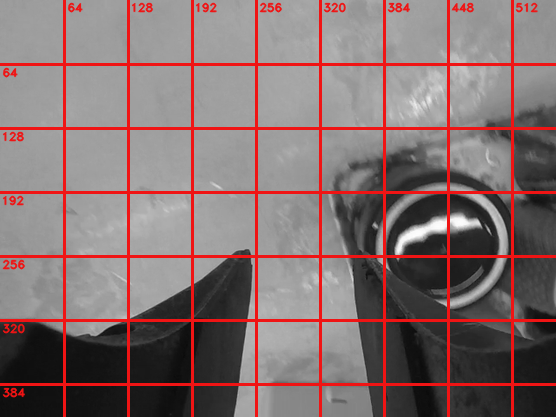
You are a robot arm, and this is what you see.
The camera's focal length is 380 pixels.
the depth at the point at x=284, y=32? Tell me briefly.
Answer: About 27.2 cm.
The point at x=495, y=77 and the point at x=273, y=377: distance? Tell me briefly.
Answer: approx 29.2 cm
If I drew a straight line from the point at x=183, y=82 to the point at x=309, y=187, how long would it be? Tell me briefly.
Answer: About 12.2 cm, straight-line.
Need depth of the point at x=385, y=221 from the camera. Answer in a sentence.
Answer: It's roughly 20.5 cm from the lens.
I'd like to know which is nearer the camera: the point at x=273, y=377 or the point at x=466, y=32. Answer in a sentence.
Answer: Pretty sure it's the point at x=466, y=32.
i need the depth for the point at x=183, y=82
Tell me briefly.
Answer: Around 28.8 cm.
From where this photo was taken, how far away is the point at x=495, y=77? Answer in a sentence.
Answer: It's 25.8 cm away.
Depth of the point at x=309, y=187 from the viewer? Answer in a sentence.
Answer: I'd estimate 28.8 cm.
